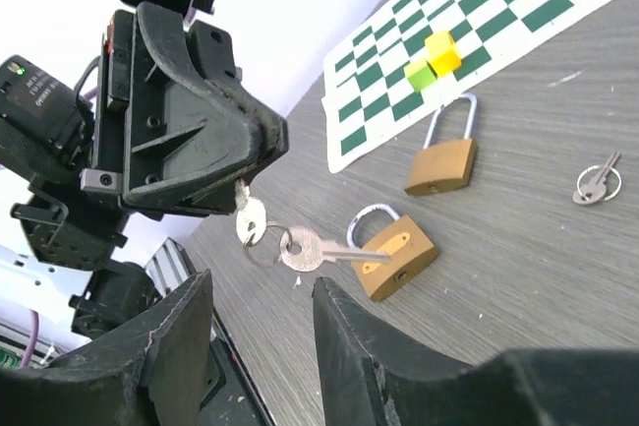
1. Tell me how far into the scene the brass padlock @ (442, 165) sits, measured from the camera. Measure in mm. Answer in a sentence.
That's 368 millimeters.
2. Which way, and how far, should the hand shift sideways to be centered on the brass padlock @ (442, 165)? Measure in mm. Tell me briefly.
155 millimeters right or so.
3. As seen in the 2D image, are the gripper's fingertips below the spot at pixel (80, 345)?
No.
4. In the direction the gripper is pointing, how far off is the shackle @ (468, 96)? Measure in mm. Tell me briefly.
280 millimeters ahead.
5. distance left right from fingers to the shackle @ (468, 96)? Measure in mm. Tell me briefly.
Roughly 196 millimeters right for the shackle @ (468, 96).
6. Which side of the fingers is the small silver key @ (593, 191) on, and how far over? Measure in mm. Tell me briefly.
216 millimeters right, more or less.
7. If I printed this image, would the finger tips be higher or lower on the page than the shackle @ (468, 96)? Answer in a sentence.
In the image, the finger tips appear lower than the shackle @ (468, 96).
